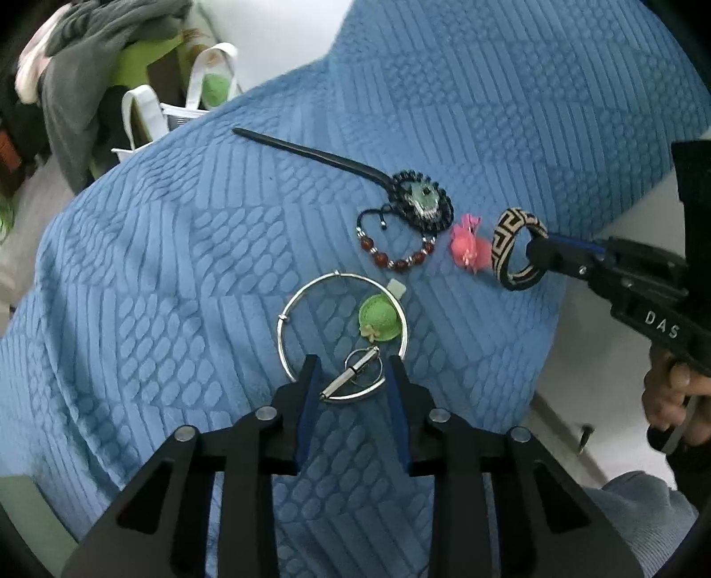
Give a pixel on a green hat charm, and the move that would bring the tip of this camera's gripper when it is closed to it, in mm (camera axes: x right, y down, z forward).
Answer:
(378, 318), offset (14, -22, 9)

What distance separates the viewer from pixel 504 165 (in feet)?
0.67

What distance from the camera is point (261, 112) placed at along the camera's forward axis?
191mm

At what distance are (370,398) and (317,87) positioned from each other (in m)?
0.28

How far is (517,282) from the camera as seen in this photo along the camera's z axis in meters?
0.14

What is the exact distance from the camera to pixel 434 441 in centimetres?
6.9

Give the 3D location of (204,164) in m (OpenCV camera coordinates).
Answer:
(-0.105, -0.091, 0.158)

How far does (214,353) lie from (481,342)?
153mm

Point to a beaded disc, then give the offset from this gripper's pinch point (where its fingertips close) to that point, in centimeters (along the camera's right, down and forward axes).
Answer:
[422,200], offset (4.9, -9.8, 4.6)

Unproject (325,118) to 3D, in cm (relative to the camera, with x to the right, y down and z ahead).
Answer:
(-2.4, -15.4, 20.5)

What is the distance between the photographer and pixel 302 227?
0.16 meters

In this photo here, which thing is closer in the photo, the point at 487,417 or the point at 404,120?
the point at 487,417

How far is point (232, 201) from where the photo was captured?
0.15 metres

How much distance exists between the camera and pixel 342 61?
0.666 ft

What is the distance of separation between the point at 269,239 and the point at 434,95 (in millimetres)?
201

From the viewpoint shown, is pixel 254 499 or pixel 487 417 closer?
pixel 254 499

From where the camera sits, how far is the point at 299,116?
19.8 centimetres

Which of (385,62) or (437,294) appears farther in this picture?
(385,62)

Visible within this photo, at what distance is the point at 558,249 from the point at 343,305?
0.417ft

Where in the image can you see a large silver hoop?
[311,311]

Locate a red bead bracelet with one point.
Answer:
[397, 265]

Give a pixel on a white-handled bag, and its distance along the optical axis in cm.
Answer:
(178, 112), 33.1 cm

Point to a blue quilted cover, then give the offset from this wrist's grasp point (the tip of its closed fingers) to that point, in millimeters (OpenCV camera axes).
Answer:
(178, 267), offset (-95, -49, -3)
